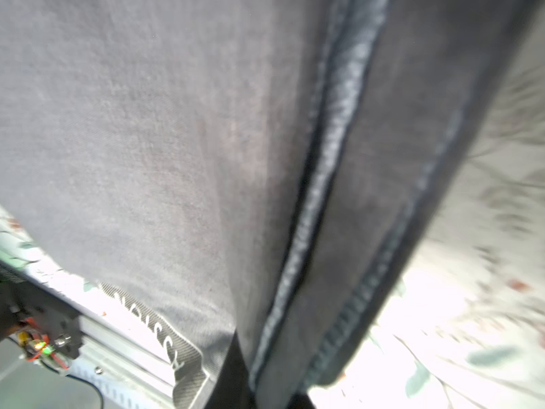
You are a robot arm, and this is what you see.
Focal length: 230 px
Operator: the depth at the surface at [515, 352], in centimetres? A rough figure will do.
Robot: 12 cm.
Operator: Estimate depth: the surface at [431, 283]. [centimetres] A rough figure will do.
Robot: 12 cm.
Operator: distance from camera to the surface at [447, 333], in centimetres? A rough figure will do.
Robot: 13 cm.
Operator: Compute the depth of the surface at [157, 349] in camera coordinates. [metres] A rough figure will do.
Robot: 0.21 m.
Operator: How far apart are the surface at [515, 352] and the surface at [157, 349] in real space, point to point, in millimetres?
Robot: 255 mm.
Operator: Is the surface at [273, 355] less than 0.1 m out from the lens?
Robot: Yes.
